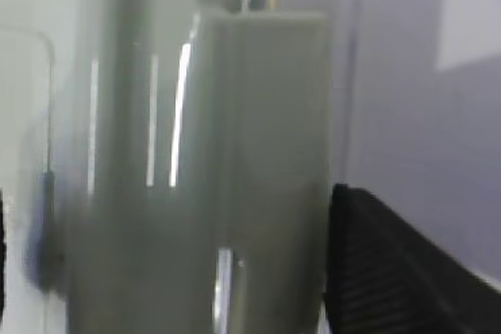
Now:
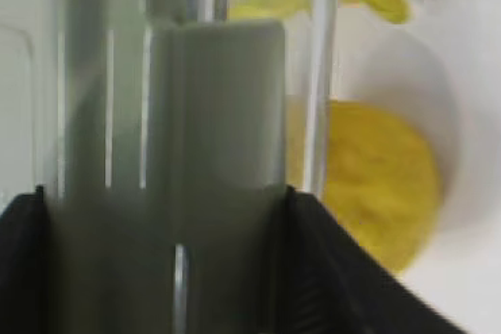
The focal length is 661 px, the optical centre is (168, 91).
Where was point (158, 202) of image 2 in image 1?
moved
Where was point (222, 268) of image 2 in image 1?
moved
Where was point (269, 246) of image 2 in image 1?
on the gripper
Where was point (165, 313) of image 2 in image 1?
moved
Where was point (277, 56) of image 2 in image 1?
moved
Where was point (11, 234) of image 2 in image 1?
on the gripper
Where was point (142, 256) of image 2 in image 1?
moved
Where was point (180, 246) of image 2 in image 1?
moved
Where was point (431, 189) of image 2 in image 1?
hidden
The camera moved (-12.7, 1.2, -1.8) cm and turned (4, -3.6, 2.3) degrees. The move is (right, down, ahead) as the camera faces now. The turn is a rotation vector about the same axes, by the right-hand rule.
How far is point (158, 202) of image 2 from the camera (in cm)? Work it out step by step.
In image 1: it moved, so can't triangulate
Depth ≈ 9.5 cm
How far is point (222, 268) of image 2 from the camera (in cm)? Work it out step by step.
In image 1: it moved, so can't triangulate
Depth ≈ 9.9 cm
